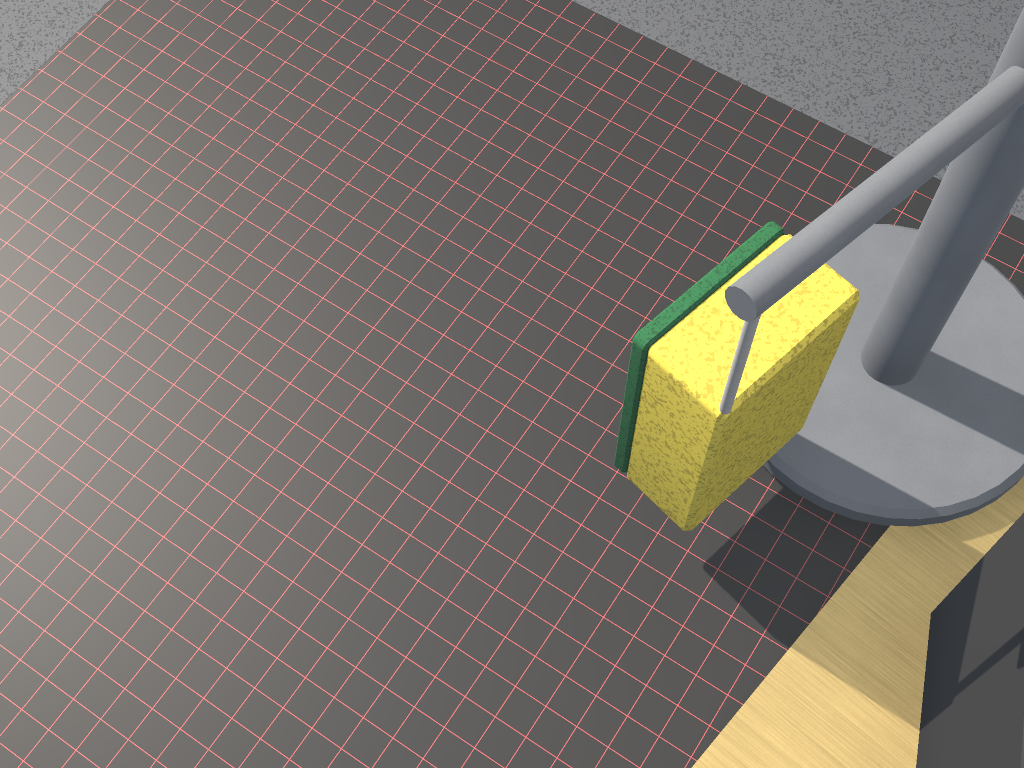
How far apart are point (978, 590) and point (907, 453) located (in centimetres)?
8.8

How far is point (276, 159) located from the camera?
61.2 cm

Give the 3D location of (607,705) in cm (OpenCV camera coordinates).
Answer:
(3.6, 12.2, 49.4)

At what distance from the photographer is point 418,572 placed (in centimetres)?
51.9

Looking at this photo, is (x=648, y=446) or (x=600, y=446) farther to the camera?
(x=600, y=446)

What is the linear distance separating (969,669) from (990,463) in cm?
11.2

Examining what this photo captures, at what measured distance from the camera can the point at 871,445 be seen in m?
0.524

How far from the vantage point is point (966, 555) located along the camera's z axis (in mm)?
517

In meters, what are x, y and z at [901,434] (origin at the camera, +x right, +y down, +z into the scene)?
(0.157, 0.020, 0.526)

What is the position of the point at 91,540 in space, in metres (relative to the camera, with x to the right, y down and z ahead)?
(-0.170, 0.063, 0.527)

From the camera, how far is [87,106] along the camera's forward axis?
627mm

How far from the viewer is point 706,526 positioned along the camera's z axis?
52.6 centimetres

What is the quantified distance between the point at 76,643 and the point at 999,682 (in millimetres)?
337

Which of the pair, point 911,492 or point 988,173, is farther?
point 911,492

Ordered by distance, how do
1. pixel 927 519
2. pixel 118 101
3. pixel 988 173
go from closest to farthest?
pixel 988 173, pixel 927 519, pixel 118 101

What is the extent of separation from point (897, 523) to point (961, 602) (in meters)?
0.059

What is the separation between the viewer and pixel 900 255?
56.4cm

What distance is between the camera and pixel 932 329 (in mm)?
495

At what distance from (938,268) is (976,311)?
10.5cm

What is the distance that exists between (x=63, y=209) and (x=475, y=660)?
0.937 feet

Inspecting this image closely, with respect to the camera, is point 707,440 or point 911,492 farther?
point 911,492

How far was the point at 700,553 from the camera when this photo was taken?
52.1cm

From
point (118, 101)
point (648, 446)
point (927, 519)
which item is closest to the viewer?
point (648, 446)
